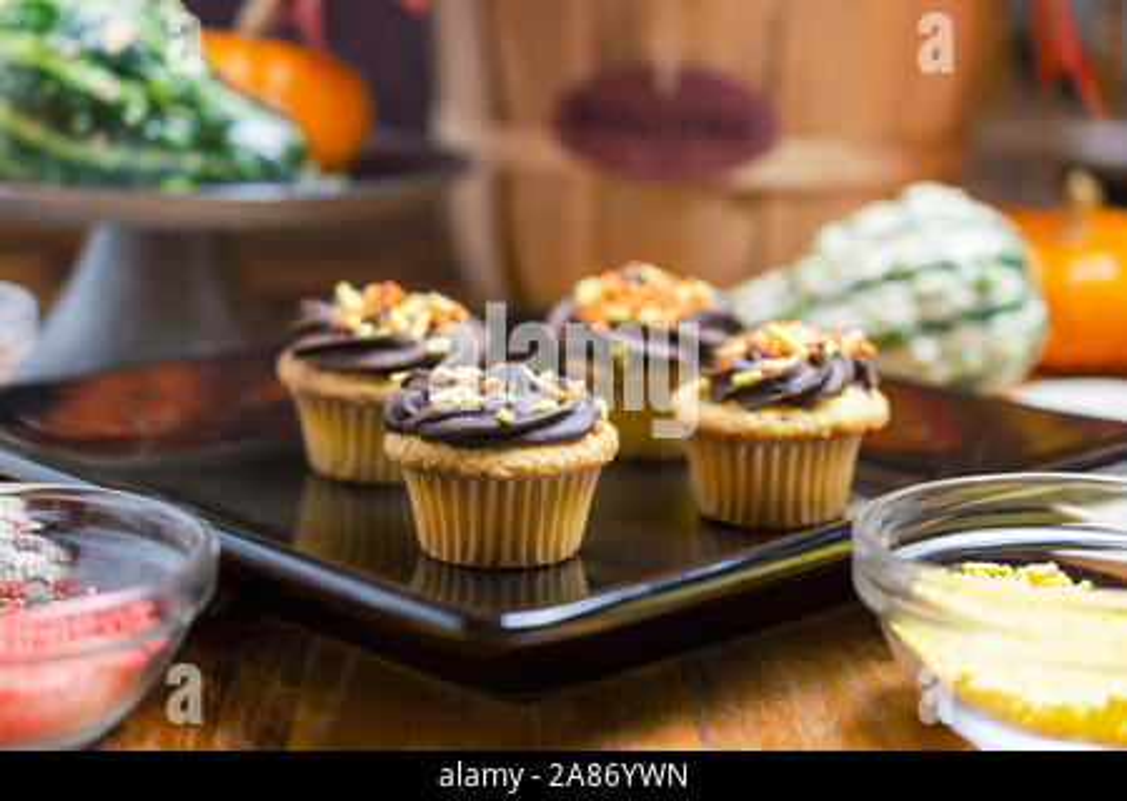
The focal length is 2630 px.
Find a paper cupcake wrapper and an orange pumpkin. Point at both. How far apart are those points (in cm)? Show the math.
Paper cupcake wrapper: at (502, 516), depth ≈ 79.5 cm
Orange pumpkin: at (299, 91), depth ≈ 122.6 cm
Offset in the image plane ≈ 20.7 cm
Depth offset = 122.6 - 79.5 = 43.1 cm
Distance = √(offset in the image plane² + depth offset²) = √(20.7² + 43.1²) = 47.8 cm
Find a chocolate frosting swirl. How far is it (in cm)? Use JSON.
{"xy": [492, 406], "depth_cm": 79.1}
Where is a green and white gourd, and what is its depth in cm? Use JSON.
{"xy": [917, 289], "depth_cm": 109.3}
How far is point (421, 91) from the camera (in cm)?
151.0
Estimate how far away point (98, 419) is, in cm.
91.2
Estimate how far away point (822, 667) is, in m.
0.766
